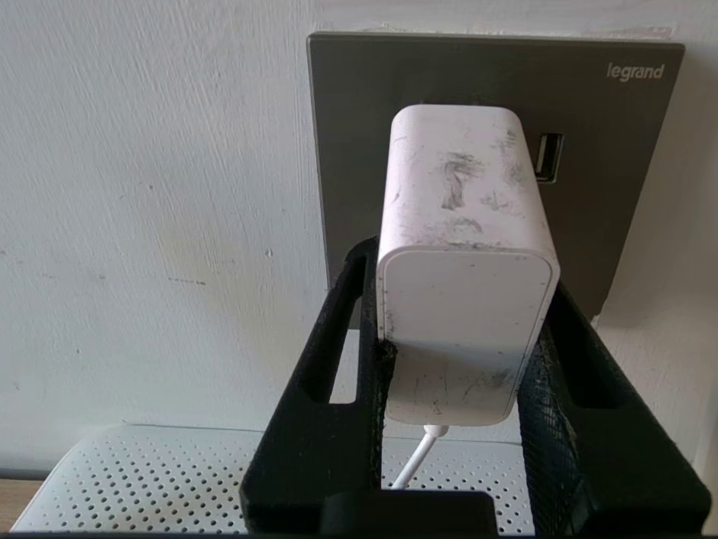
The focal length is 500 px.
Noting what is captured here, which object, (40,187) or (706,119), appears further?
(40,187)

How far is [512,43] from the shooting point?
0.390ft

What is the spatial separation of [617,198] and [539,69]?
0.143ft

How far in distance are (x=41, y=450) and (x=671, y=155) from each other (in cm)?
29.1

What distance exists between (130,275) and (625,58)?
17.1 centimetres

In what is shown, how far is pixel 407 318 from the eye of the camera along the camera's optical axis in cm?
9.1

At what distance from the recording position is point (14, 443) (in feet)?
0.810

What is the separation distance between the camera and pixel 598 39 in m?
0.117

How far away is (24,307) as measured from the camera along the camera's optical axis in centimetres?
20.0

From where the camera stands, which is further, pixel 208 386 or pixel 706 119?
pixel 208 386

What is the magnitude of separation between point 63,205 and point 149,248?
29mm

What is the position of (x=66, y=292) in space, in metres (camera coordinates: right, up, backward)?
(-0.108, -0.009, -0.193)

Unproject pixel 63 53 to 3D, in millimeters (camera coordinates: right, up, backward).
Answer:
(-81, 60, -146)

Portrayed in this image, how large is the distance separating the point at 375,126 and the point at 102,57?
0.078 metres

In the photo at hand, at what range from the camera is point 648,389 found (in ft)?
0.625

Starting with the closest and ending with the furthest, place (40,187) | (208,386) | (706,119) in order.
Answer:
(706,119)
(40,187)
(208,386)

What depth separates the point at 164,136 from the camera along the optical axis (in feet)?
0.507

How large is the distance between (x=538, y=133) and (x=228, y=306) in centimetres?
12.4

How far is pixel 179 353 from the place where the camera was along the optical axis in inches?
8.10

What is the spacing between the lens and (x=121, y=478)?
0.685 feet

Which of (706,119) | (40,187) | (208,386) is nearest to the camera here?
(706,119)

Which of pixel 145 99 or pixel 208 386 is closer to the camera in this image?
pixel 145 99

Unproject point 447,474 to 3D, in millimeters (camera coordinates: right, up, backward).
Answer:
(37, -86, -204)
